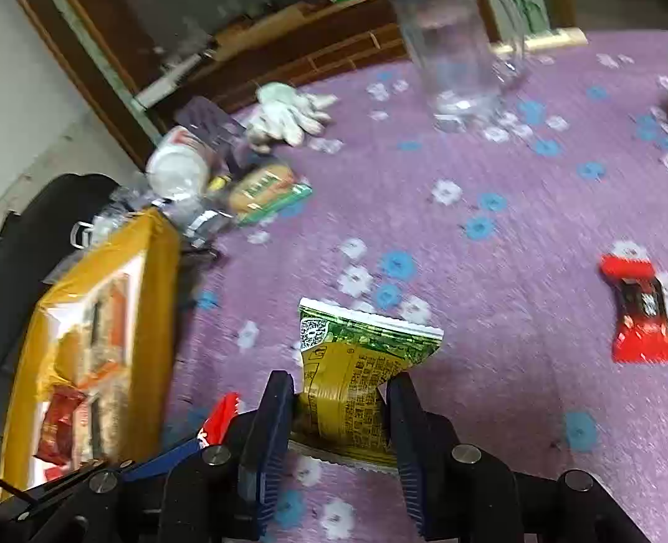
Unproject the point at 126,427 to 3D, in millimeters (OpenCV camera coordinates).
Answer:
(-126, 93, 193)

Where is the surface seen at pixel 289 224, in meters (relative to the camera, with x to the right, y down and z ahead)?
(-0.041, -0.043, 0.348)

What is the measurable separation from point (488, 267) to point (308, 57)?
1029 millimetres

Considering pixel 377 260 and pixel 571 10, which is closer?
pixel 377 260

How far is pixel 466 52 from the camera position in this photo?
0.287 m

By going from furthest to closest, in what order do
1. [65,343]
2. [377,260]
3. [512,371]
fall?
[65,343]
[377,260]
[512,371]

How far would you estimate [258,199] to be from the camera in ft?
1.261

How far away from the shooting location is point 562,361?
0.165 m

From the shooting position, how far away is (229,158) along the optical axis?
46.2cm

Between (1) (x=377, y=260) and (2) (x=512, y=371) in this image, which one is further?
(1) (x=377, y=260)

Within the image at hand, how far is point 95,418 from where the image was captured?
239mm

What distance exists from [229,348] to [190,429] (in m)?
0.074

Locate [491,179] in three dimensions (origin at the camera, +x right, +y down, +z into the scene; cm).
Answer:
(12.4, -7.3, 27.8)

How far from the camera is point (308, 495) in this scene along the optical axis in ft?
0.575

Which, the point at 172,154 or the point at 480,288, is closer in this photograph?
the point at 480,288

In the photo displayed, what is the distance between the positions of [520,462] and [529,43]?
1.590 ft

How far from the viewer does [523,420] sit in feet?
0.511

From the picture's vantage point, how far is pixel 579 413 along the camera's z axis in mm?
144

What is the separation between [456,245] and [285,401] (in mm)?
181

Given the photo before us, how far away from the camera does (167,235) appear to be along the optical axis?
335 mm

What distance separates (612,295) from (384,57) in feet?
3.374

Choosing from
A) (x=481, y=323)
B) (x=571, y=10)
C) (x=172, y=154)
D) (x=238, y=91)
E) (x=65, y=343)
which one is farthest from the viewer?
(x=238, y=91)

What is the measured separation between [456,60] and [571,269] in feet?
0.703
